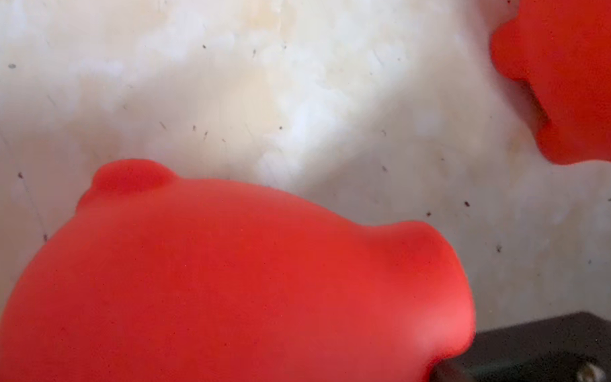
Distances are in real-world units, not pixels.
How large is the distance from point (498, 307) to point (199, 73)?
0.582 feet

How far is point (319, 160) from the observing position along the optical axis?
198 millimetres

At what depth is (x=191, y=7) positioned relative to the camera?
16.7 centimetres

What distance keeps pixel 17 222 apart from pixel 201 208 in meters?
0.08

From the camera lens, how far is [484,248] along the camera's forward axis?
0.25 metres

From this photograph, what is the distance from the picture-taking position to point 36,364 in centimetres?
7.5

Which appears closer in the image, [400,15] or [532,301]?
[400,15]

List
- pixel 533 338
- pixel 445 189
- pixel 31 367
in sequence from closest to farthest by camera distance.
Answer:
pixel 31 367, pixel 533 338, pixel 445 189

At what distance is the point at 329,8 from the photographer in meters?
0.20

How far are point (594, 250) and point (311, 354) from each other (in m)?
0.25

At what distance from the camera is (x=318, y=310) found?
3.46 inches

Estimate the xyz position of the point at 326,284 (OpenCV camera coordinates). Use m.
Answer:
(0.003, 0.016, 0.091)

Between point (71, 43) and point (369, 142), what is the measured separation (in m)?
0.13

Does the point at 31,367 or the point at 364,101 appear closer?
the point at 31,367

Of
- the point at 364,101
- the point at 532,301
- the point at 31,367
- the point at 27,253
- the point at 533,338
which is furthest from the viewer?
the point at 532,301

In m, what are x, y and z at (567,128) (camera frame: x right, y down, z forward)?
(0.118, -0.029, 0.243)

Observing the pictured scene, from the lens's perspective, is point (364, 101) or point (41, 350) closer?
point (41, 350)

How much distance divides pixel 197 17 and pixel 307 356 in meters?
0.13

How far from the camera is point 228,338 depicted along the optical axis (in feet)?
0.26

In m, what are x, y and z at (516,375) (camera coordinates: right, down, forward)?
(0.058, 0.049, 0.157)

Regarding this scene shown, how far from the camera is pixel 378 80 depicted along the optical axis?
0.22 metres

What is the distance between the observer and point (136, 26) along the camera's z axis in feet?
0.51
